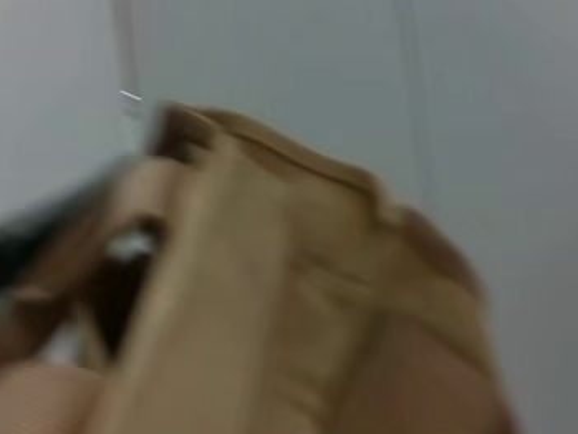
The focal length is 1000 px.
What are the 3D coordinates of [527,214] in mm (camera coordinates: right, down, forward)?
(154, -2, 647)

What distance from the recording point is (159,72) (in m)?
0.99

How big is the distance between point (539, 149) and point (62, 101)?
54.3cm

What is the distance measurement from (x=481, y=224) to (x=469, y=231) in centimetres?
1.3

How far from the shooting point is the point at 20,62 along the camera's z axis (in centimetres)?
98.4

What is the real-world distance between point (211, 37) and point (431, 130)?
0.29 metres

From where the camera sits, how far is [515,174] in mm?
648

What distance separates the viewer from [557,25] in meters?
0.59

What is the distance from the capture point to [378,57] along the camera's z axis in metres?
0.74

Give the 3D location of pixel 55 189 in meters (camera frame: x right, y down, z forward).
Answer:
(-0.231, -0.027, 0.998)

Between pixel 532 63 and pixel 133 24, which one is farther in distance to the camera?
pixel 133 24

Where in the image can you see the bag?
[257, 396]

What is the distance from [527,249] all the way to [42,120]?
1.765 ft

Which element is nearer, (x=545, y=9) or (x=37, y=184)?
(x=545, y=9)

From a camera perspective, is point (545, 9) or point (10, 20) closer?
point (545, 9)

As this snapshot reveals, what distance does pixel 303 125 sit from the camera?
2.694 ft

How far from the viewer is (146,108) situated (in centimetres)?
100.6

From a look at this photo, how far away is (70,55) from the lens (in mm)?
1012
